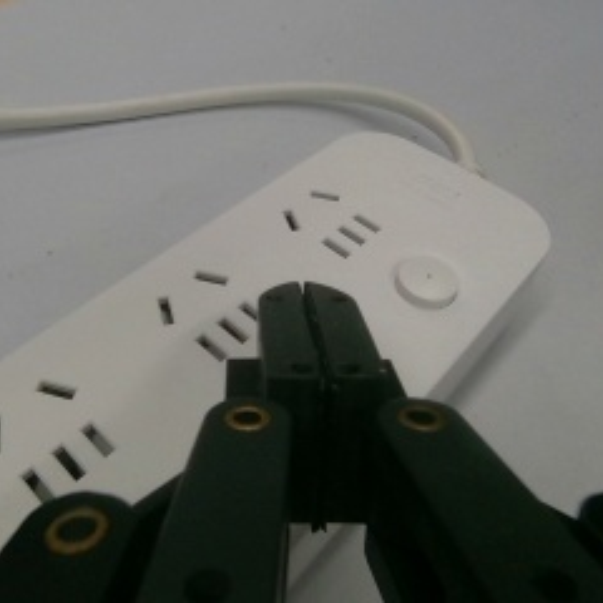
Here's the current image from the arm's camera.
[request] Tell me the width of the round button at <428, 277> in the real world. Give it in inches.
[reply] 0.6 in
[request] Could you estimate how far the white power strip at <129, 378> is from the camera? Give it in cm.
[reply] 11.0 cm
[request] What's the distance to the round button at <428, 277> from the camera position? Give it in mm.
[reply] 127 mm
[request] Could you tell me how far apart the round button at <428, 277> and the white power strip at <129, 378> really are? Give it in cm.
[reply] 7.1 cm
